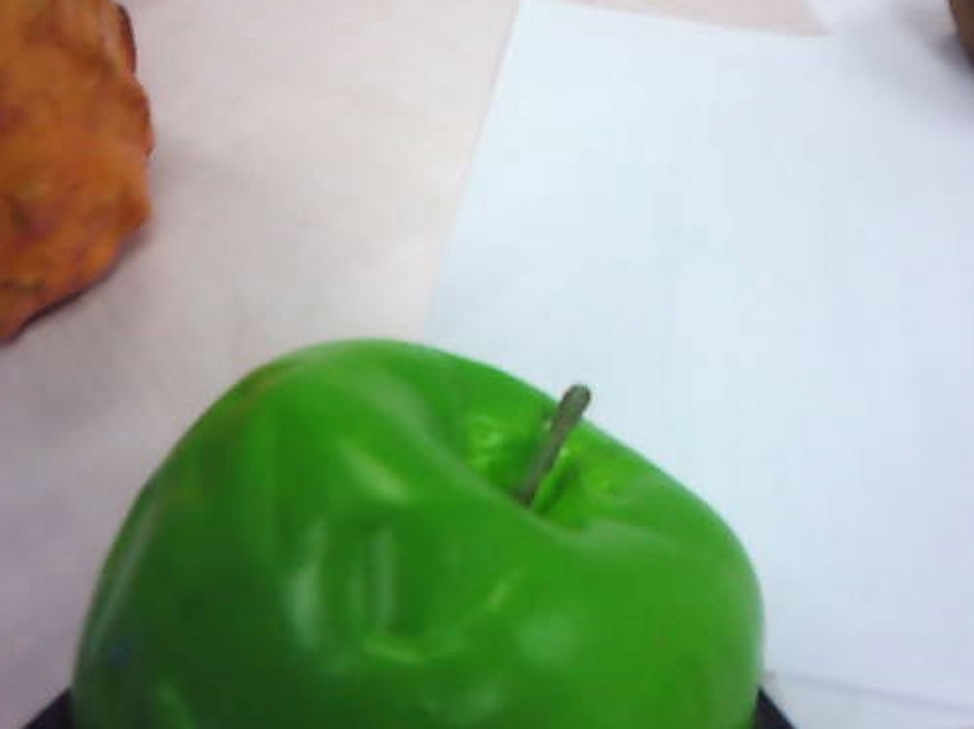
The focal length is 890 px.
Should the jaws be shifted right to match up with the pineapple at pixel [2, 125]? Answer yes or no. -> no
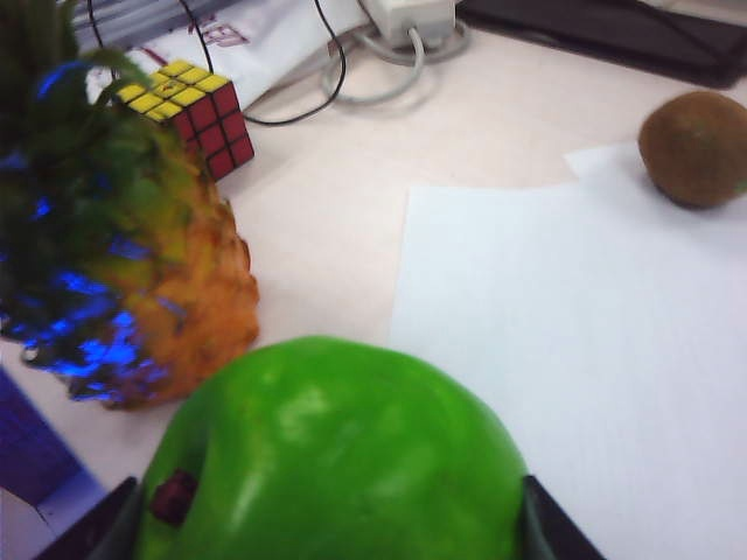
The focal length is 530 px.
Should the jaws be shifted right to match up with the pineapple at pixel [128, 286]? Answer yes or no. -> no
